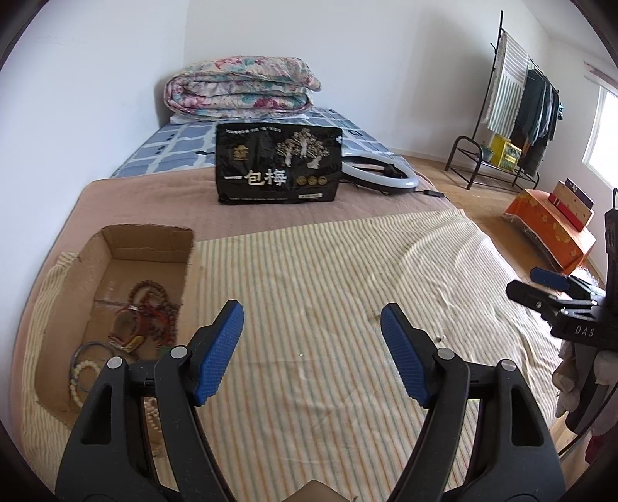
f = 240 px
point (352, 91) depth - 57.0 in
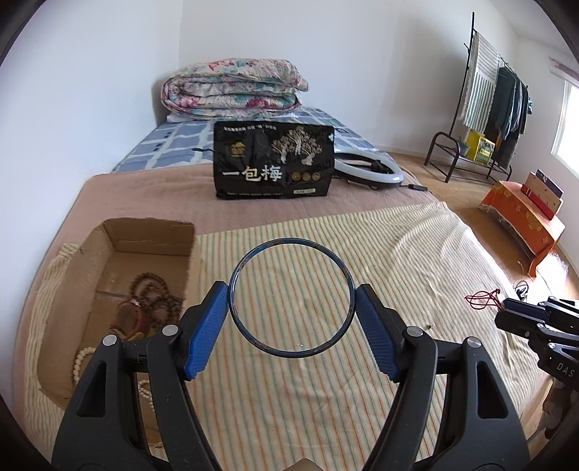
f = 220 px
point (291, 390) depth - 7.3 in
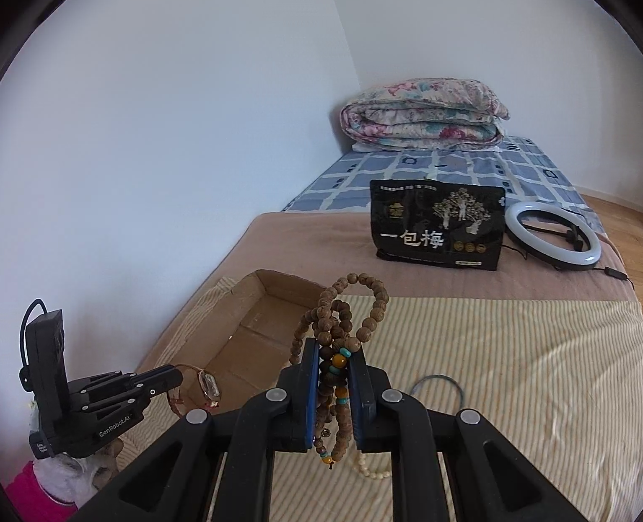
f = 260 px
point (255, 232) depth - 27.1 in
